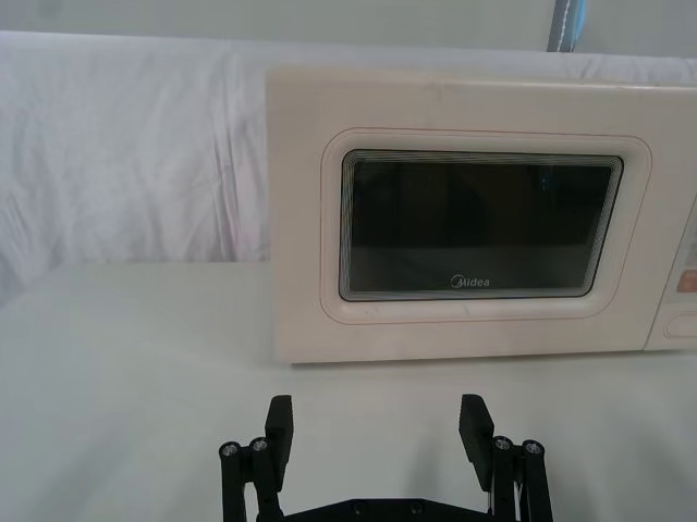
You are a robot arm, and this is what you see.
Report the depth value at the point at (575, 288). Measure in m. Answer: ~0.387 metres
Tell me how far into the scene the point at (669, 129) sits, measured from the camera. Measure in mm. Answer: ~332 millimetres
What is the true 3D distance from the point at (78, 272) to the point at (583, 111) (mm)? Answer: ~603 millimetres
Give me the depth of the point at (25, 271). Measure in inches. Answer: ~26.2 inches
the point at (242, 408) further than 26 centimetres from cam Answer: yes
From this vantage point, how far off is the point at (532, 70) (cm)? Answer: ~64.5 centimetres
